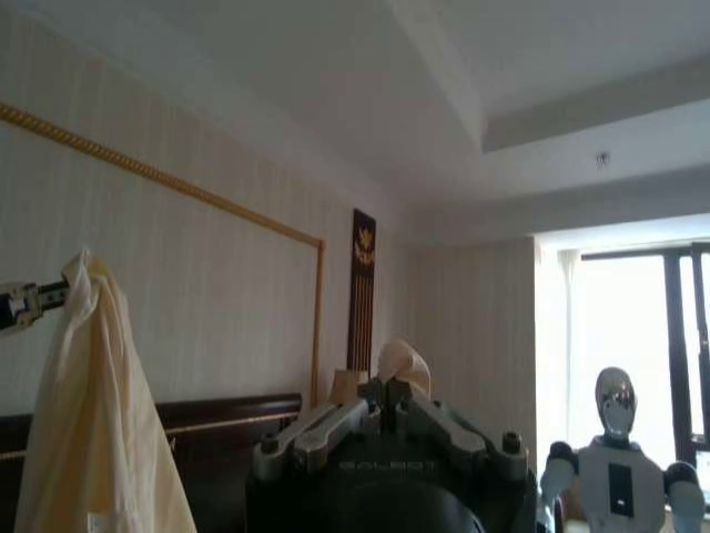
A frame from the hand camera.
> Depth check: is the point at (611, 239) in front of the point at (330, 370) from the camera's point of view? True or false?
false
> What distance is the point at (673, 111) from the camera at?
200 centimeters
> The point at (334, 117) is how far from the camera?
228 centimeters
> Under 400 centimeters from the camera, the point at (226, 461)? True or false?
true
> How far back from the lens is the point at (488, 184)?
305 centimeters
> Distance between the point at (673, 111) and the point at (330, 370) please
239 centimeters
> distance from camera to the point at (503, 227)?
336 centimeters
